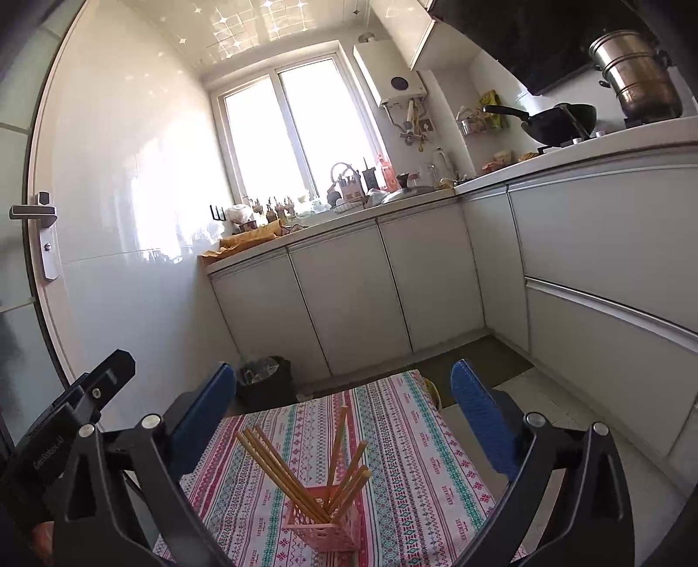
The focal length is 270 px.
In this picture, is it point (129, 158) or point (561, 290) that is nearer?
point (561, 290)

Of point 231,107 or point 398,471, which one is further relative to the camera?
point 231,107

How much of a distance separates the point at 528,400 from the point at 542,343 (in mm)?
210

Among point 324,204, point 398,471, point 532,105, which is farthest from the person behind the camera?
point 324,204

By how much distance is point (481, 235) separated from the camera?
100.7cm

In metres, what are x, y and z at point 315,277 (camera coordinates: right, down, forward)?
(-0.124, -0.046, 1.148)

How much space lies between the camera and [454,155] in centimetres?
140.6

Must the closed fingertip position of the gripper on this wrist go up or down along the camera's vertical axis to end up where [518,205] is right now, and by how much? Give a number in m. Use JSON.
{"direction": "up", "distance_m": 0.298}

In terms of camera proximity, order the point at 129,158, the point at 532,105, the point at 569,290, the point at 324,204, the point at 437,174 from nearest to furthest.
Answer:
the point at 569,290 < the point at 129,158 < the point at 532,105 < the point at 437,174 < the point at 324,204

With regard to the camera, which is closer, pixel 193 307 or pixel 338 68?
pixel 193 307

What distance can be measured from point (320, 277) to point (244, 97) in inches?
64.14

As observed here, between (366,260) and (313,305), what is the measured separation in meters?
0.302

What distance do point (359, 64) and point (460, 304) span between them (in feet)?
5.503

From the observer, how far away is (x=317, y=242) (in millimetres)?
1121

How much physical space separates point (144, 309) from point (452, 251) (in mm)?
1223

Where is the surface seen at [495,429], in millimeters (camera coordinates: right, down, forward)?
(50, 46, 69)

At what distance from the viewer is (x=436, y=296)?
117.9cm

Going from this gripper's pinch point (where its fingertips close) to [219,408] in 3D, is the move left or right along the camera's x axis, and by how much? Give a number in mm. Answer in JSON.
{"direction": "left", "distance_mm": 50}

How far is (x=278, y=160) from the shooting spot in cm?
168.0

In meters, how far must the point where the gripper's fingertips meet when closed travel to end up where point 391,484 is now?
0.375

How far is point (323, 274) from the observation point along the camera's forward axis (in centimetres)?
114.6

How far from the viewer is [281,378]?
3.303 feet

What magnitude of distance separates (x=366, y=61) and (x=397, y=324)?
162.9cm

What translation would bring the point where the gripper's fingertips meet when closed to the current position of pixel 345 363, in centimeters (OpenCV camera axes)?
(0.4, 31.8, 110.1)

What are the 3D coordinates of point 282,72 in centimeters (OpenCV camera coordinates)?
(-47.1, -166.5, 153.2)

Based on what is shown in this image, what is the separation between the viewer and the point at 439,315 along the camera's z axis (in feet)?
3.932

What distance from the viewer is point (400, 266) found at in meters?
1.148
